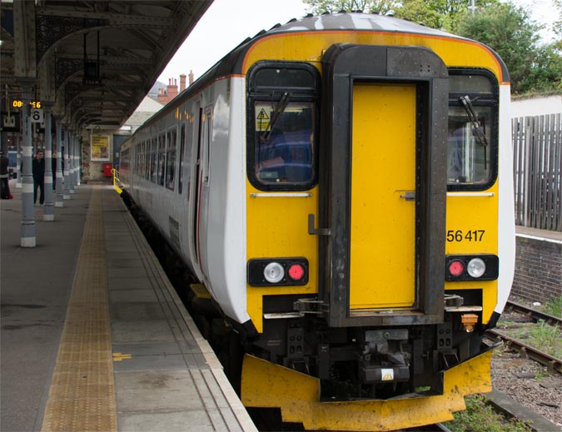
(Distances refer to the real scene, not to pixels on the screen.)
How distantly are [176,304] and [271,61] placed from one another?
3.71 metres

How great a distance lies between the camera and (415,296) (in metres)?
5.38

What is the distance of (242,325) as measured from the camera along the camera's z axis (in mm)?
5273

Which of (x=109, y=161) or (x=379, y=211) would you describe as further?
(x=109, y=161)

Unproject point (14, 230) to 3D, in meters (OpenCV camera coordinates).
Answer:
(-6.35, 0.34, 16.91)

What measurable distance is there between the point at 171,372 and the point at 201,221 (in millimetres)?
1368

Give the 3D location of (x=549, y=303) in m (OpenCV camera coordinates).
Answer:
(4.71, 1.53, 12.45)

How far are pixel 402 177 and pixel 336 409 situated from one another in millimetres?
1889

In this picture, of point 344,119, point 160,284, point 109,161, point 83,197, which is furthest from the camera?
point 109,161

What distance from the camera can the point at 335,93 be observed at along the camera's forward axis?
16.5 ft

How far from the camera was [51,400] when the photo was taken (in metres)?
4.85

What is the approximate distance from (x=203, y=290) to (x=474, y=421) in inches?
114

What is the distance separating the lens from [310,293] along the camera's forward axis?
17.6 ft

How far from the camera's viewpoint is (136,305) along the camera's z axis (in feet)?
26.7

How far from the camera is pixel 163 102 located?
6762 cm

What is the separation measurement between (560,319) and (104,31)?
39.0 feet

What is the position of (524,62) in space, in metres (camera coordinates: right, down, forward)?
(11.08, -7.00, 32.22)

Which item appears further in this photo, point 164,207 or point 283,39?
point 164,207

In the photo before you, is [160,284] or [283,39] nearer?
[283,39]

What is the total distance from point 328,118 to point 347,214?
0.71 metres

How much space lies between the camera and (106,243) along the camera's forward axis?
47.2 feet

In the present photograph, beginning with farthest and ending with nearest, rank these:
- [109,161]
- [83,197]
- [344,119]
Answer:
[109,161] > [83,197] > [344,119]

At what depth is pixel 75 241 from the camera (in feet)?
48.5
